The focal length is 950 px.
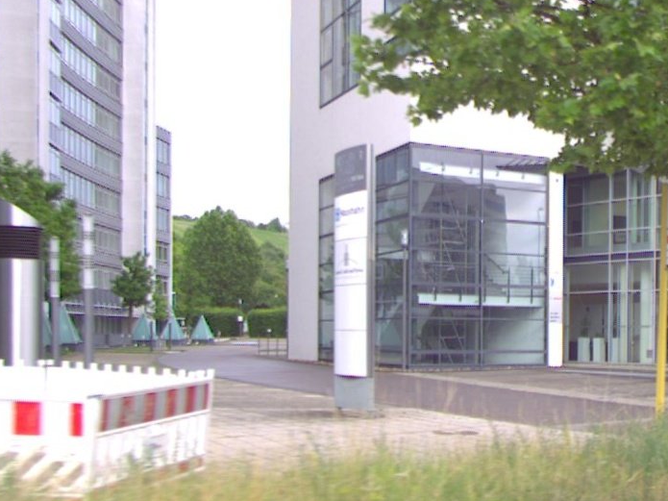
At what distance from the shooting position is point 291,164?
45.7m

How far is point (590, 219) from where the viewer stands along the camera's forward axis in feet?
135

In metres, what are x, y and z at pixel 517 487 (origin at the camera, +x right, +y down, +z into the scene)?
(1.42, 1.74, 7.11)

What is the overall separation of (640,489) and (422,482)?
1.86 meters

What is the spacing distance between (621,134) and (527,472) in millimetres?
3011

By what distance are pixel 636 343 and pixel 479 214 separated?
33.6 feet

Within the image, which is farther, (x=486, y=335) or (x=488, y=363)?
(x=486, y=335)

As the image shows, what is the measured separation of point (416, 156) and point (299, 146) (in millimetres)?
12298

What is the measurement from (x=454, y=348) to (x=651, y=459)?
83.3 ft

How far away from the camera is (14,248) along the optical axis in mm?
25410

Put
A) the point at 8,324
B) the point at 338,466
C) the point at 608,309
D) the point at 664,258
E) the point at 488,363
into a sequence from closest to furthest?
the point at 338,466 → the point at 664,258 → the point at 8,324 → the point at 488,363 → the point at 608,309

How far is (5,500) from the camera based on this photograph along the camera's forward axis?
550 centimetres

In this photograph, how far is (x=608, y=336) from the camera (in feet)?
120

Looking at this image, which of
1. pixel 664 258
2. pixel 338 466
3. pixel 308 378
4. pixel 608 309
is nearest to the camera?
pixel 338 466

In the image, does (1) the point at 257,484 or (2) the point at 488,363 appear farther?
(2) the point at 488,363

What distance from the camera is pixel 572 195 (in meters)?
42.1

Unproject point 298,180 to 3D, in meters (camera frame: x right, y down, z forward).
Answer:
(-1.46, -3.04, 44.77)

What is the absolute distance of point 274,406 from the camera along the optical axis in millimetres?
17394

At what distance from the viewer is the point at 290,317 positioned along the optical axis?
4530cm

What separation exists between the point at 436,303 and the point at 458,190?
21.1 ft

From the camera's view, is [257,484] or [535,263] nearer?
[257,484]

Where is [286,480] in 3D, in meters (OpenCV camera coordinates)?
(-0.30, 1.48, 6.41)

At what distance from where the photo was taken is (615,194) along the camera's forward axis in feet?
121
